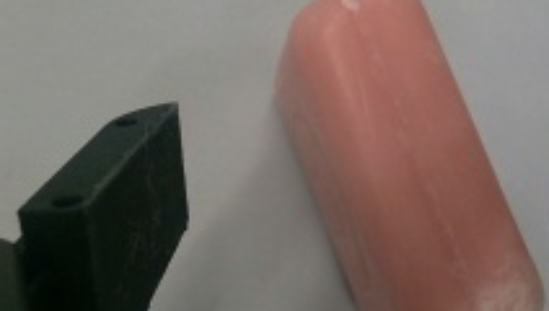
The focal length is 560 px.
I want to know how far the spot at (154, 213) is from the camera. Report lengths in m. 0.094 m.
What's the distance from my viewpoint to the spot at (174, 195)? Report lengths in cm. 10.3 cm.
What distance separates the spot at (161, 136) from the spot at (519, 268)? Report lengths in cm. 7.1 cm.
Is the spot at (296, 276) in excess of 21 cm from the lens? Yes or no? No.
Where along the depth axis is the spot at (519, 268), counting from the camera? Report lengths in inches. 4.1 in.
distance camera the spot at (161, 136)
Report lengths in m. 0.097 m.
